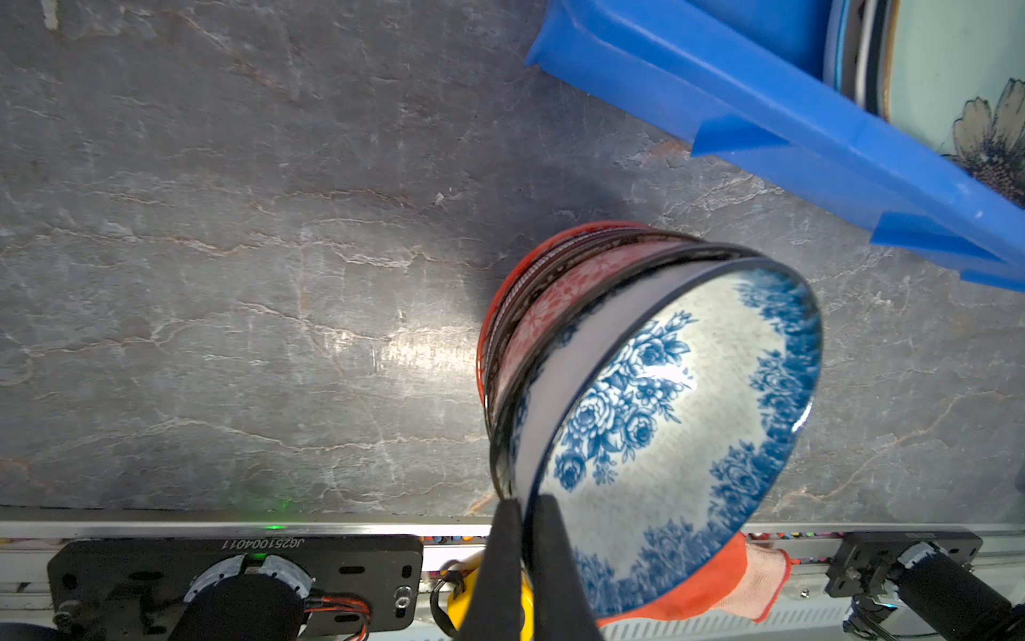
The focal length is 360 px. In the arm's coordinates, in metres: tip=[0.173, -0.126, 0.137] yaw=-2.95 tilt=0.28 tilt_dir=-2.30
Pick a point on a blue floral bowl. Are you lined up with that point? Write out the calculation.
Blue floral bowl: at (665, 415)
Spot straight below the gripper: (464, 341)
Offset right in the image ≈ 0.078 m
Offset up in the image ≈ -0.009 m
Image right, in the arm's axes = (cos(yaw), sin(yaw)) = (cos(-2.95), sin(-2.95)) = (-0.982, -0.190)
Image up, in the arm's axes = (-sin(yaw), cos(yaw)) = (0.190, -0.982)
Move = offset right × image right + offset up × image up = 0.078 × (-0.982, -0.190) + (-0.009) × (0.190, -0.982) = (-0.078, -0.006) m
New position = tip + move = (0.173, -0.126) + (-0.078, -0.006) = (0.095, -0.132) m
Distance to move = √((-0.078)² + (-0.006)²) = 0.078 m
Lined up (within 0.02 m)? 0.078 ≥ 0.02, so no
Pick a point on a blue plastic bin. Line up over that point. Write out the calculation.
Blue plastic bin: at (777, 127)
Spot straight below the gripper: (464, 341)
Offset right in the image ≈ 0.095 m
Offset up in the image ≈ 0.098 m
Image right, in the arm's axes = (cos(yaw), sin(yaw)) = (cos(-2.95), sin(-2.95)) = (-0.982, -0.190)
Image up, in the arm's axes = (-sin(yaw), cos(yaw)) = (0.190, -0.982)
Move = offset right × image right + offset up × image up = 0.095 × (-0.982, -0.190) + 0.098 × (0.190, -0.982) = (-0.075, -0.114) m
New position = tip + move = (0.173, -0.126) + (-0.075, -0.114) = (0.098, -0.240) m
Distance to move = √((-0.075)² + (-0.114)²) = 0.136 m
Already lined up (within 0.02 m)? 0.136 ≥ 0.02, so no
